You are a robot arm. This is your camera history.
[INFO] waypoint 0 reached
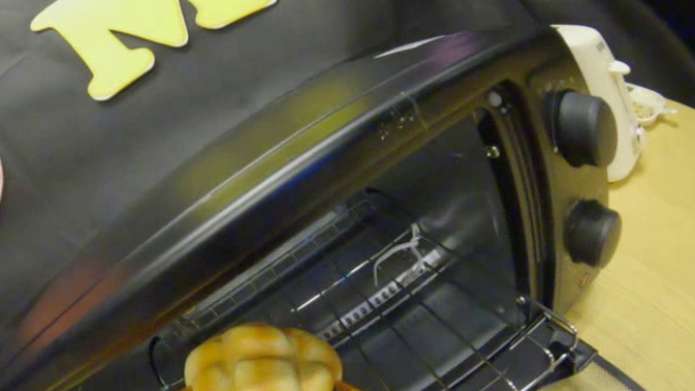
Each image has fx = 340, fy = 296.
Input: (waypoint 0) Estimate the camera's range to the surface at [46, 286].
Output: 13.7 inches.
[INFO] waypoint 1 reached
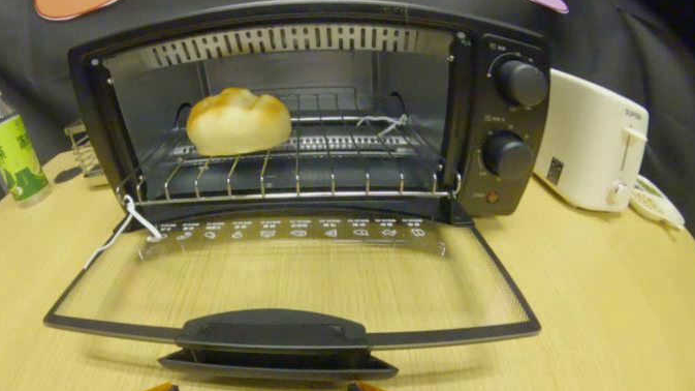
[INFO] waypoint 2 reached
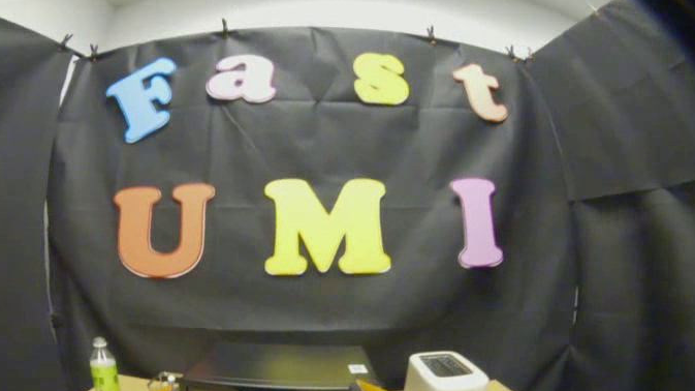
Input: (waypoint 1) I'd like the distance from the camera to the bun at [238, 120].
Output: 8.8 inches.
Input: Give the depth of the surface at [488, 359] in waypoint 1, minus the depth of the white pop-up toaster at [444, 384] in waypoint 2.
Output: -12.6 inches.
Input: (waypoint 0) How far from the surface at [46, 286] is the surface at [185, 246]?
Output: 20.3 inches.
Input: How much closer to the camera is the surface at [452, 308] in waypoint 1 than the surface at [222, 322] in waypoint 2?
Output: 23.1 inches.
